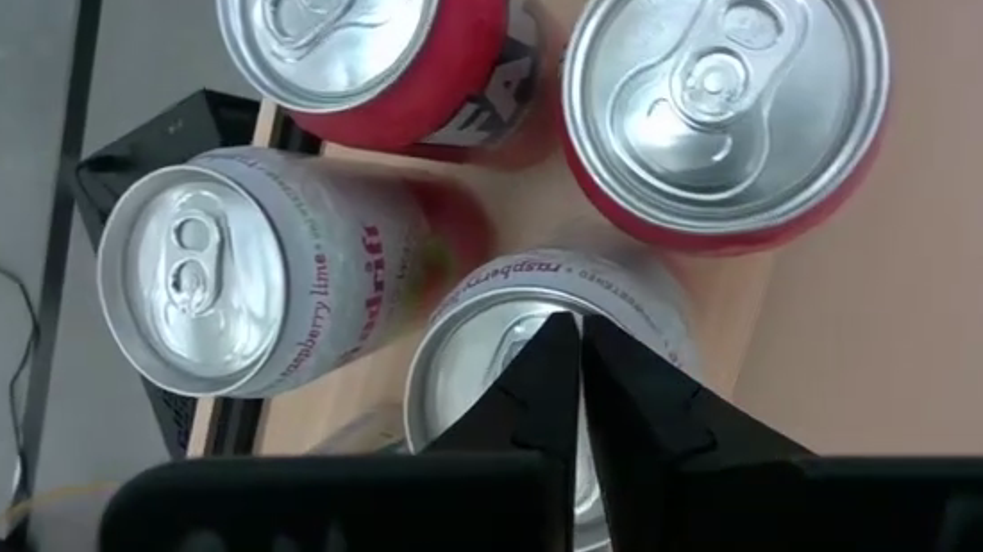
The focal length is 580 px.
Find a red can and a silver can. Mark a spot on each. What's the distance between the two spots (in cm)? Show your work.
Red can: pixel (390, 34), depth: about 11.9 cm
Silver can: pixel (260, 270), depth: about 12.9 cm
Gap across the image: about 5.9 cm
Depth gap = 12.9 - 11.9 = 1.0 cm
Distance = sqrt(gap across the image^2 + depth gap^2) = sqrt(5.9^2 + 1.0^2) = 6.0 cm
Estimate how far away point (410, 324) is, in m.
0.19
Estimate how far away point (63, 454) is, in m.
1.68
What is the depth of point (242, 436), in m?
0.32
